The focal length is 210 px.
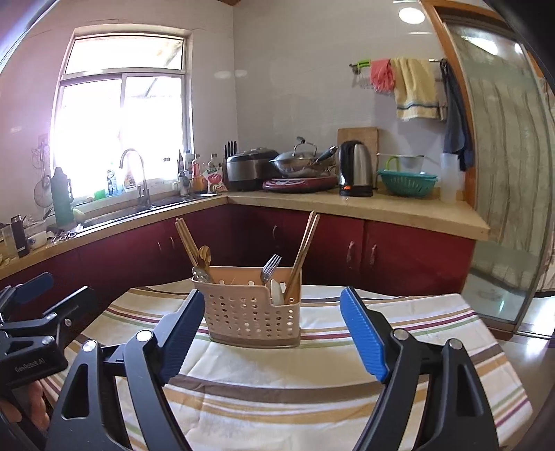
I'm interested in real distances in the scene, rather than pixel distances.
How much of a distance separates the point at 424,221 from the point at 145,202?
1.417 m

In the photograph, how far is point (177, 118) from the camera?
1.416 m

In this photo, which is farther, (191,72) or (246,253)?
(191,72)

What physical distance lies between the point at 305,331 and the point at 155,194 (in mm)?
1347

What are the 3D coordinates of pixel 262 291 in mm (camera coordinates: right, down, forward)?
(-14, 84, 327)

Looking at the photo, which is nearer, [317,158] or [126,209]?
[317,158]

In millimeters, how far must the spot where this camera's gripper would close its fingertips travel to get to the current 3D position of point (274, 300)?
217

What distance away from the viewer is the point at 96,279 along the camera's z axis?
0.643m

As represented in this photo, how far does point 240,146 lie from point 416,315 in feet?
5.959

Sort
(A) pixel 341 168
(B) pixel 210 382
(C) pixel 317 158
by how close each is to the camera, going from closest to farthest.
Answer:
(B) pixel 210 382, (A) pixel 341 168, (C) pixel 317 158

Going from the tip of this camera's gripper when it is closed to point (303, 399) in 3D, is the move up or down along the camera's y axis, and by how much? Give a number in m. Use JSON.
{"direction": "down", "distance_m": 0.214}

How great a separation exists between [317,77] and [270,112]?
1.593ft

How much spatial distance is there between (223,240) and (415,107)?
1.225 m

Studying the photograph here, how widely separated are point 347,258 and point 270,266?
1.366 feet

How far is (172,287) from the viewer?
0.631 metres

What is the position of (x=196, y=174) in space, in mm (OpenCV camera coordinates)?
(-514, -436, 1352)

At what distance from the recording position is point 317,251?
804 mm

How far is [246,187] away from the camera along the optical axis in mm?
1192

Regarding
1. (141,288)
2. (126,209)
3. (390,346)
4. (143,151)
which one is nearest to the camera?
(390,346)

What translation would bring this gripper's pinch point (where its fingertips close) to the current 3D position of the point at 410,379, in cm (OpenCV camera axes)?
(4.7, 1.3, -8.0)

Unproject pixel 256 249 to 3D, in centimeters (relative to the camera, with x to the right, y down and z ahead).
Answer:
(-7.4, 6.0, 107.3)

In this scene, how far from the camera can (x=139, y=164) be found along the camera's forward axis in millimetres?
1155

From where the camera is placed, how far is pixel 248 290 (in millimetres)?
331

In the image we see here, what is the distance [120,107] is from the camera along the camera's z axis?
1037mm

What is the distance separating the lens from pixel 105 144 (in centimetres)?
103.9

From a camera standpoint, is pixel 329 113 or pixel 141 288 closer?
pixel 141 288

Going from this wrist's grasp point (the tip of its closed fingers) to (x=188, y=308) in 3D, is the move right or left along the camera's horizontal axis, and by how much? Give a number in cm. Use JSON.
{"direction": "left", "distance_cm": 4.3}
